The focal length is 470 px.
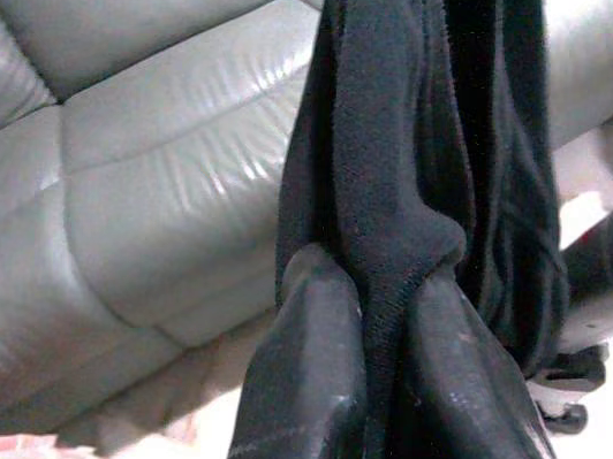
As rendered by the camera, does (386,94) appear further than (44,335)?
No

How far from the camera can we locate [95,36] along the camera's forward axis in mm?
909

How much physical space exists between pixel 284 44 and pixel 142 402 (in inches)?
29.04

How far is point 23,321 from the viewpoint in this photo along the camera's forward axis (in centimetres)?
60.8

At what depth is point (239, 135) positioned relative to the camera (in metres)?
0.688

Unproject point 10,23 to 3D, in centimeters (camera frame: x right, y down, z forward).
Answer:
(-55.5, -38.8, 90.7)

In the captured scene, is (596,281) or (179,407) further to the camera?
(179,407)

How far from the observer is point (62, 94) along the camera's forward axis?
0.948 m

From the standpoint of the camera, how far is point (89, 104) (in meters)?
0.885

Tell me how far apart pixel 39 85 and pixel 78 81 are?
7.3 cm

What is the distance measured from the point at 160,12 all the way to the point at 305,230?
0.952 m

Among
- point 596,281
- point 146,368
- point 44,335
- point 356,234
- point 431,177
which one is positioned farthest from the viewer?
point 146,368

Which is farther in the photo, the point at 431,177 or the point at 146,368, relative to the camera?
the point at 146,368

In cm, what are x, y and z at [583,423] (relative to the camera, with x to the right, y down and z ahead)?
(44.0, 31.0, 70.9)

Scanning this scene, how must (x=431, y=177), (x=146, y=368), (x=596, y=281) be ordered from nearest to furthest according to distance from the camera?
1. (x=431, y=177)
2. (x=596, y=281)
3. (x=146, y=368)

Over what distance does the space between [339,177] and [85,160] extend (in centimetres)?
77.9

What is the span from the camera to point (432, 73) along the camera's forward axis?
10.0cm

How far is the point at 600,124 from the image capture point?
102.6 centimetres

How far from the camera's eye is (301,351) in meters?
0.060

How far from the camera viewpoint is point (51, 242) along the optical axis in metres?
0.638

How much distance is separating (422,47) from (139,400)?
0.991m

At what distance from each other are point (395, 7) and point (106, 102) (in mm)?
885

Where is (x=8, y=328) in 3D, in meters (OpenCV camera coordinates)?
(-0.377, 0.126, 0.606)
